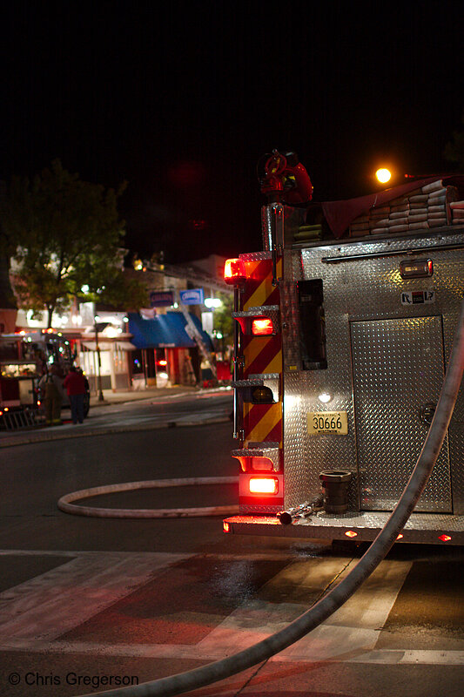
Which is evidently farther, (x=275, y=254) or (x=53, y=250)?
(x=53, y=250)

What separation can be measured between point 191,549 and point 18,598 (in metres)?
1.80

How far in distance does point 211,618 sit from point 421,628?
140 centimetres

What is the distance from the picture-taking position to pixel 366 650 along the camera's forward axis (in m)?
4.22

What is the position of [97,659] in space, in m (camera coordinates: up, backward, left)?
(-1.86, -4.31, 0.81)

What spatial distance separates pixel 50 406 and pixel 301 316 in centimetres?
1716

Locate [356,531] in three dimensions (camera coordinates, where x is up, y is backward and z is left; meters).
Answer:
(-1.29, -5.08, -0.88)

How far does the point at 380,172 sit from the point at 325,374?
9.71ft

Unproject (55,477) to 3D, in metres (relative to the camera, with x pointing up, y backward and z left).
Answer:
(-2.10, -11.82, 2.89)

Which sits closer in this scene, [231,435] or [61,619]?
[61,619]

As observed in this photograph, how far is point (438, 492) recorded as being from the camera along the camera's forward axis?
5250mm

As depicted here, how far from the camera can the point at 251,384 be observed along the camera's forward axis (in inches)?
224

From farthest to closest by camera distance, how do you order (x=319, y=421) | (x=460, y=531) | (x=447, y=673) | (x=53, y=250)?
(x=53, y=250) > (x=319, y=421) > (x=460, y=531) > (x=447, y=673)

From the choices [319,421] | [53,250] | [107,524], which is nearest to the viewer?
[319,421]

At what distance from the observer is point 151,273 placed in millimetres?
49938

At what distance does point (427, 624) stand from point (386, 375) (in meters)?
1.81

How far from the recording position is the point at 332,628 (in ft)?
15.2

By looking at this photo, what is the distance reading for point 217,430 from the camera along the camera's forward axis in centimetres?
1733

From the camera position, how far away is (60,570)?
251 inches

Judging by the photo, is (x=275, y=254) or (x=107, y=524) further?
(x=107, y=524)

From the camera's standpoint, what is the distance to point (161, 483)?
9922 millimetres

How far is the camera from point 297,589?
5.45 meters

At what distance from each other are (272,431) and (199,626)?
1.58 meters
